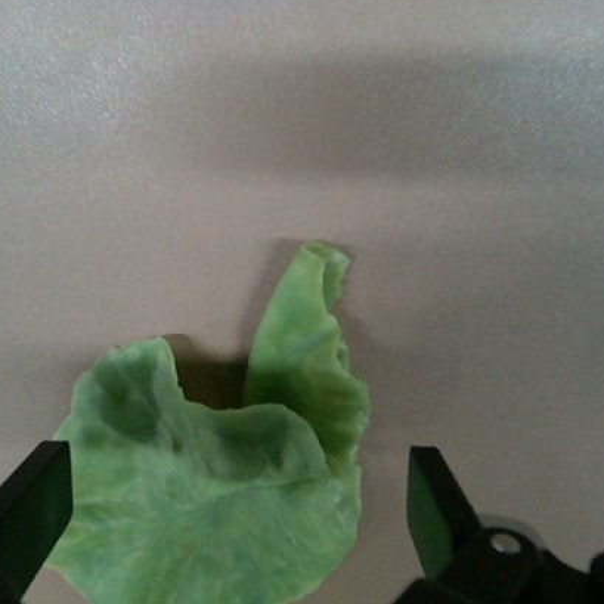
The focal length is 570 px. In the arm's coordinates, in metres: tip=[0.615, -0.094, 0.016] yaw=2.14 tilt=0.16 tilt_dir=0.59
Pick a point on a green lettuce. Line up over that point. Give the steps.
Green lettuce: pixel (207, 505)
Going straight down, the gripper lands at: (240, 469)
Gap right in the image ~ -0.014 m
Gap up in the image ~ -0.027 m
Image right, in the arm's axes = (cos(yaw), sin(yaw)) = (cos(2.14), sin(2.14)) = (-0.539, 0.842)
Image up, in the arm's axes = (-sin(yaw), cos(yaw)) = (-0.842, -0.539)
Move = gap right * image right + gap up * image up = -0.014 * (-0.539, 0.842) + (-0.027) * (-0.842, -0.539) = (0.030, 0.003) m
Goal = tip + move = (0.615, -0.094) + (0.030, 0.003) = (0.645, -0.091) m
Length of the move = sqrt(0.030**2 + 0.003**2) = 0.030 m
Lined up before the move (within 0.02 m)? 0.030 >= 0.02, so no
